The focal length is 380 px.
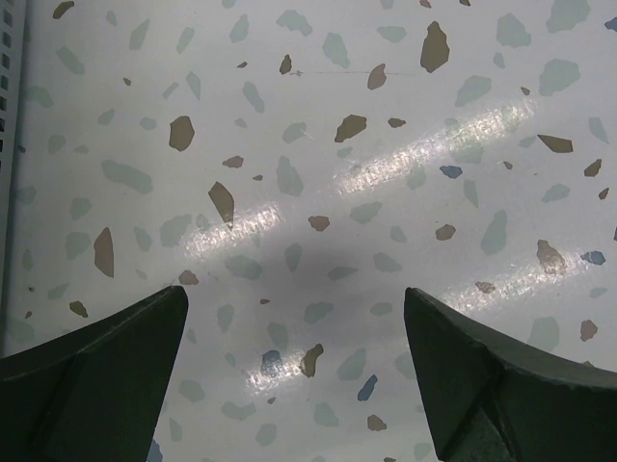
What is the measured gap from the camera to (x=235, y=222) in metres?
0.20

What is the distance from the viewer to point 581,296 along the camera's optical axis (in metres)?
0.19

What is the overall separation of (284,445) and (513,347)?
16.4 cm

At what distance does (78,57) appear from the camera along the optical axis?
20.6 centimetres

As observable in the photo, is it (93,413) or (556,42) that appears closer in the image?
(93,413)

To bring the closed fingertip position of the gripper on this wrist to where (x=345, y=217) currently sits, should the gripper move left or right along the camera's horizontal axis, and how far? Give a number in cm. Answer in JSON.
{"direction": "right", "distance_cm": 2.4}

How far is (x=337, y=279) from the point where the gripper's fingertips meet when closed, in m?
0.06

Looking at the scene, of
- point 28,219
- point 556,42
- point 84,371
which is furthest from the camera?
point 28,219

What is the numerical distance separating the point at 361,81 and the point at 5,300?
9.31 inches

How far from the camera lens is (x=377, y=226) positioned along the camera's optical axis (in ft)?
0.65

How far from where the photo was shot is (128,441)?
0.10m

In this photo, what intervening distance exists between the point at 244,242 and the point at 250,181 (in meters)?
0.03

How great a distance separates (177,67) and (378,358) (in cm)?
19.1

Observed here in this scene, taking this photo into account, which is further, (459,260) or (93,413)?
(459,260)

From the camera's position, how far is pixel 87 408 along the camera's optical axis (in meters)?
0.08

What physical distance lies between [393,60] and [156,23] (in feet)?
0.42

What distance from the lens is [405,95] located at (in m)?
0.19

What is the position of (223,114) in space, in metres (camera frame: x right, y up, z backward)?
(-0.049, 0.065, -0.201)

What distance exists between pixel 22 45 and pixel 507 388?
10.86 inches

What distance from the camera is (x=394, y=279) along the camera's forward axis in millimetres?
199

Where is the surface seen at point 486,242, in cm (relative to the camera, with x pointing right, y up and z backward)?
(8.9, -0.4, -19.4)

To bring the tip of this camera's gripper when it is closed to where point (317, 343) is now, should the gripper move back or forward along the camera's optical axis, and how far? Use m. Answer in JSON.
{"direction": "forward", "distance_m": 0.055}

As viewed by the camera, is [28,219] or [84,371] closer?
[84,371]

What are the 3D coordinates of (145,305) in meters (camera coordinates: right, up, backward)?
(-0.053, -0.022, -0.117)

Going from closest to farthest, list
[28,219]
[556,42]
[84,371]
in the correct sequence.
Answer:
1. [84,371]
2. [556,42]
3. [28,219]

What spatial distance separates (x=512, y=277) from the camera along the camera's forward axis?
0.19m

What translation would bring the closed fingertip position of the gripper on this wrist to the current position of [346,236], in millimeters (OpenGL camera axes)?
(25, 23, -51)
